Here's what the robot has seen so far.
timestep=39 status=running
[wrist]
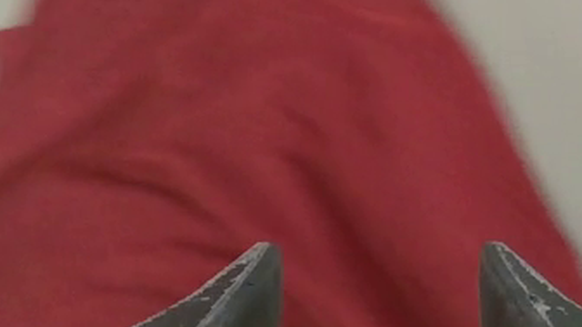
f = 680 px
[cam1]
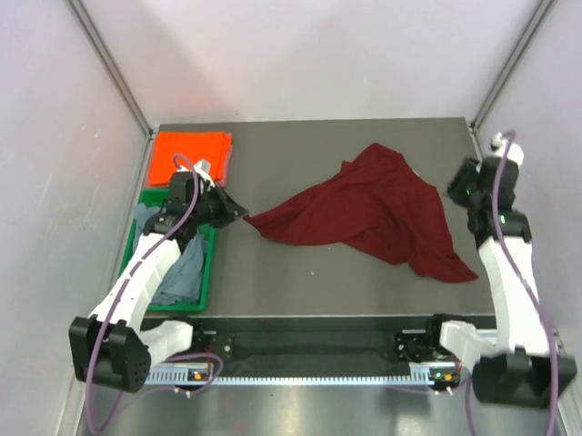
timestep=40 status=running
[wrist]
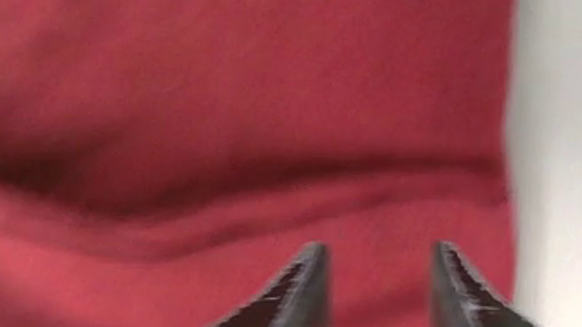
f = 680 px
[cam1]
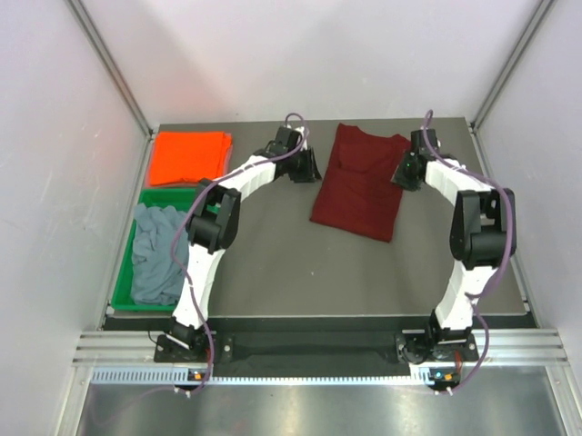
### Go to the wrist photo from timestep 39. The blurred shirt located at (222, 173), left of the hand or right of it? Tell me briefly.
Easy: left.

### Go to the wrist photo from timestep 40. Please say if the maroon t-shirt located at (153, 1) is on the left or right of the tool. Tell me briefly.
Should be left.

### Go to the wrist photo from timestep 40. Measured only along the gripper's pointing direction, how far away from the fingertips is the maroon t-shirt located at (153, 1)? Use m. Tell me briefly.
Roughly 0.065 meters ahead of the tips.

